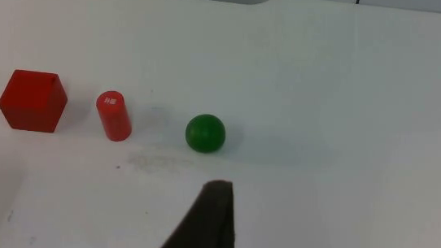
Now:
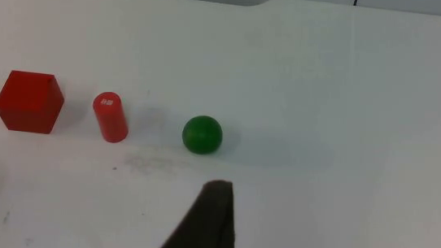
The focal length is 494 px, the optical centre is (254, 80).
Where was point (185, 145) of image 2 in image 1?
[188, 143]
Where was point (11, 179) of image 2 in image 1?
[15, 178]
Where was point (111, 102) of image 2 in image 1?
[115, 100]
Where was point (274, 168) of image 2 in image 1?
[277, 167]
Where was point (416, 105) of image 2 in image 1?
[419, 103]
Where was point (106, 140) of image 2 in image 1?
[110, 139]
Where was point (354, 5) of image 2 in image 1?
[357, 3]
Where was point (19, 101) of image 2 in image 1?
[23, 100]
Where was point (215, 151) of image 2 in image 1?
[218, 150]
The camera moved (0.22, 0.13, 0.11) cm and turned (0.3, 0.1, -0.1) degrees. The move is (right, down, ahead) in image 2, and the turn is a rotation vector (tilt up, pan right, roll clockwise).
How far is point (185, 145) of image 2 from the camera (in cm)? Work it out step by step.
Same point in image 1: (188, 143)
Lens distortion: small
With the camera's turn undone = (188, 143) rotated by (-0.3, -0.1, 0.1) degrees = (187, 146)
Parallax in x = 187 - 185 = 2 px, too small to triangulate
Depth by eye ≈ 54.6 cm
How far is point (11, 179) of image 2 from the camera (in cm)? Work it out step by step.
Same point in image 1: (15, 178)
Lens distortion: small
With the camera's turn undone = (15, 178) rotated by (-0.3, -0.1, 0.1) degrees = (14, 180)
Parallax in x = 14 - 11 = 3 px, too small to triangulate
Depth by eye ≈ 52.5 cm
